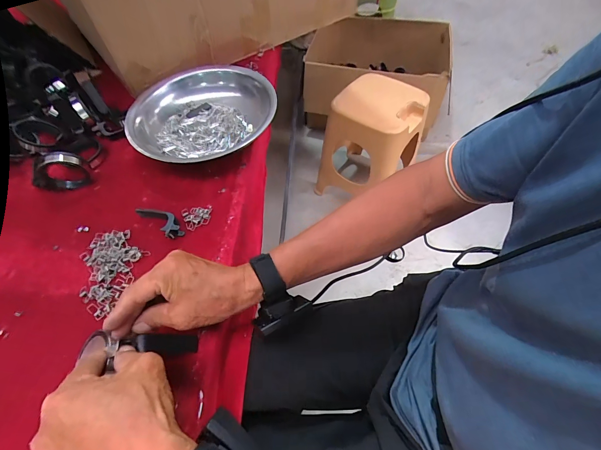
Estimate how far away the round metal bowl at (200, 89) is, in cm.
53.6
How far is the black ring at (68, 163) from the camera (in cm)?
48.1
